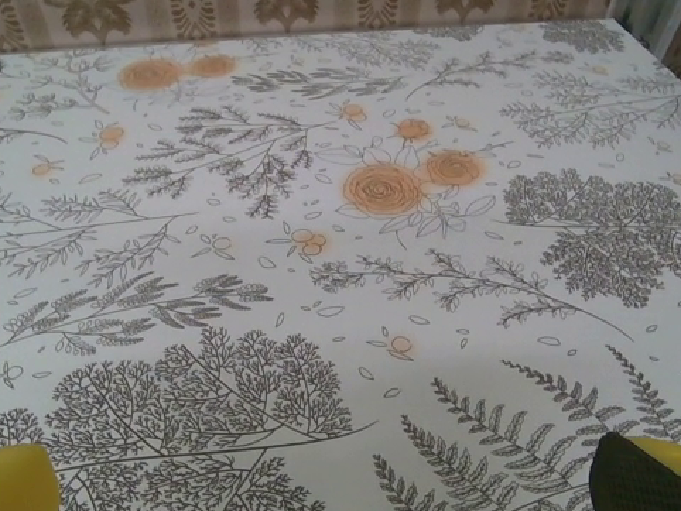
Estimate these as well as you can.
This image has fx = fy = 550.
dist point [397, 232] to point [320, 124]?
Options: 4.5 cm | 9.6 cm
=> 9.6 cm
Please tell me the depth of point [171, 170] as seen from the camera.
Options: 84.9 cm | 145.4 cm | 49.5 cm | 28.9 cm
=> 28.9 cm
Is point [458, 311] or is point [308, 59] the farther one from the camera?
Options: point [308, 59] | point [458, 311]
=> point [308, 59]
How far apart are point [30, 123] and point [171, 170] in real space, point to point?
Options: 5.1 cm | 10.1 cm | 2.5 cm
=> 10.1 cm
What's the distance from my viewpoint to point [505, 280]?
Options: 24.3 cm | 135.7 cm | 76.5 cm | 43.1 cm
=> 24.3 cm
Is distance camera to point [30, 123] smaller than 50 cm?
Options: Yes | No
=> Yes
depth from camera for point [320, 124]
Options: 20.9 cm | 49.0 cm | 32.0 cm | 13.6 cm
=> 32.0 cm
